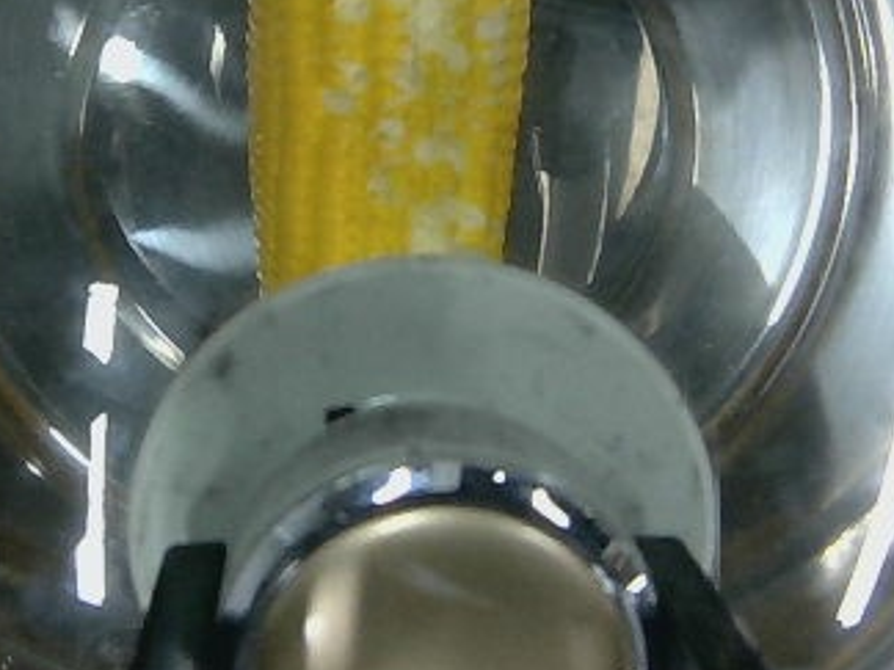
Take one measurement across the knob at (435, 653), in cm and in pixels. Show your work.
Real size ≈ 3.8 cm
Opposite edges: (244, 653), (644, 653)
Apparent size = 644 − 244 = 400 px
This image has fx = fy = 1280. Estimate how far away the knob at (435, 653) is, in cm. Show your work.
Depth = focal length × real size ÷ apparent size = 1280 × 3.8 ÷ 400 = 12.2 cm
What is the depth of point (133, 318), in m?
0.28
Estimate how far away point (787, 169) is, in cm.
25.9
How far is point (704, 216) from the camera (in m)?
0.27
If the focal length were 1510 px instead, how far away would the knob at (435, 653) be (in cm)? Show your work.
Depth = focal length × real size ÷ apparent size = 1510 × 3.8 ÷ 400 = 14.3 cm
